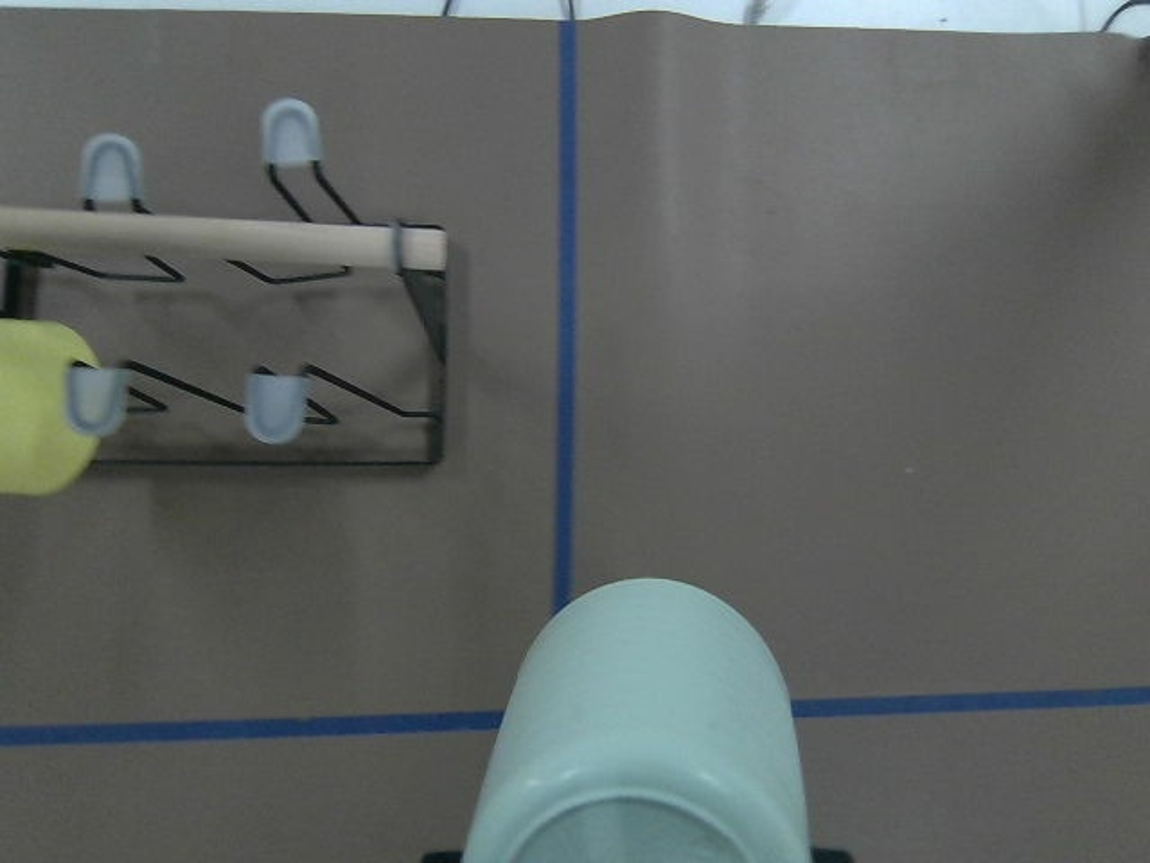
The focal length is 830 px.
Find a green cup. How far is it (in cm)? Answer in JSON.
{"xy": [644, 727], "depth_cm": 13.5}
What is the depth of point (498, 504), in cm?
46.2
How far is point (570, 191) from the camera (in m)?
0.483
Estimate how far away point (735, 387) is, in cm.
48.6
